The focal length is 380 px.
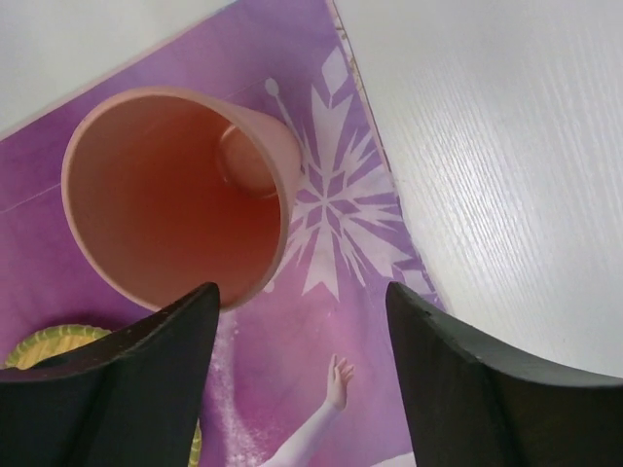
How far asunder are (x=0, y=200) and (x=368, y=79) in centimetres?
28.9

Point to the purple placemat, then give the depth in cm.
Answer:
(321, 341), 28.3 cm

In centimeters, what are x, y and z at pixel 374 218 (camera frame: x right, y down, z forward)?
(4.1, -1.2, 24.8)

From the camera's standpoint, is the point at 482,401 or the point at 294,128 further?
the point at 294,128

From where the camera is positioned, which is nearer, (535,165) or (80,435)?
(80,435)

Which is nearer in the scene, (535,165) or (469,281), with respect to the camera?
(535,165)

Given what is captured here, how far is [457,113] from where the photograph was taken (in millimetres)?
235

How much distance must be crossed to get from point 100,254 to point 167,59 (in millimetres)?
160

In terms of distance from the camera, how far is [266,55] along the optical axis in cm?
23.9

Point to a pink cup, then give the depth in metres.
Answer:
[176, 204], 0.199 metres

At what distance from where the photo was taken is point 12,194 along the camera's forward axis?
288 mm

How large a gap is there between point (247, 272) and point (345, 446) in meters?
0.210

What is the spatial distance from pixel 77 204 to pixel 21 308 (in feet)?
0.777

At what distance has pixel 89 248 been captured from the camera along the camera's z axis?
145mm

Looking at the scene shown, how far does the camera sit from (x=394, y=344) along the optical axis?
0.454ft

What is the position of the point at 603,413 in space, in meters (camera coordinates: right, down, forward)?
(0.036, 0.022, 0.046)

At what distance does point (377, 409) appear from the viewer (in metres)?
0.292

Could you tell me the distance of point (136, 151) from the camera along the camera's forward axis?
0.168 metres

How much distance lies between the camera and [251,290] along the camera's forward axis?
146 mm
